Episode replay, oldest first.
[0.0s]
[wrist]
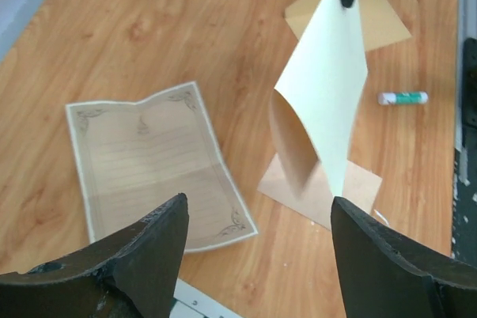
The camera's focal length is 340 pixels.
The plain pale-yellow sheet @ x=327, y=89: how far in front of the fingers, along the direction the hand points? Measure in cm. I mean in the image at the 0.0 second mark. 8.5 cm
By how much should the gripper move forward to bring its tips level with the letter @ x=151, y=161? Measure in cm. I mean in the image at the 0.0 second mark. 21.6 cm
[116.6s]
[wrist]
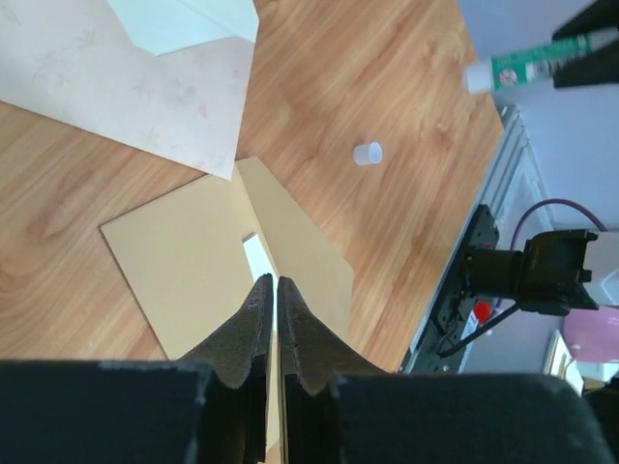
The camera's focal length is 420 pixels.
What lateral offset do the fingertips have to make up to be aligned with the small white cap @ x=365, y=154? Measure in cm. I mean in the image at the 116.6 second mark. right: 8.3 cm
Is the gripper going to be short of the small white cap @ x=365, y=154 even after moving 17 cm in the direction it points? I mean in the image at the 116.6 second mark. yes
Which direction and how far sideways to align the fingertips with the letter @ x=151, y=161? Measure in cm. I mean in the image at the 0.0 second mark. left: 15.1 cm
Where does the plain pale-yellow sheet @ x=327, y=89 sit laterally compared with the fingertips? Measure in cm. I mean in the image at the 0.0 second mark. right: 4.1 cm
